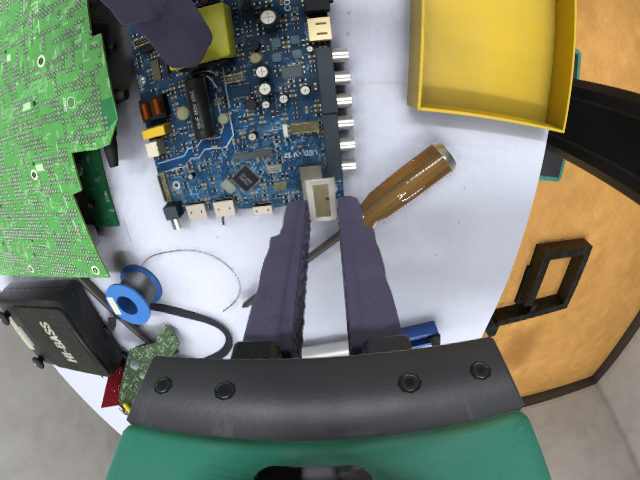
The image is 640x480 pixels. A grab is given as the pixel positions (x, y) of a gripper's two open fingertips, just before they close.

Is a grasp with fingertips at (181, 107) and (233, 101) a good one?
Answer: Yes

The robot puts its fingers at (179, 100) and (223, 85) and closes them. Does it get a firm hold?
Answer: Yes

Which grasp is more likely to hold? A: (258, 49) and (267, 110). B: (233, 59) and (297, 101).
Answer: A

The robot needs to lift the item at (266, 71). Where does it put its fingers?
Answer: [[241, 82], [293, 76]]

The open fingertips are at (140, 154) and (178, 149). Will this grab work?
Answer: Yes

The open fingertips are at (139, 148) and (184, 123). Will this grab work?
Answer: Yes

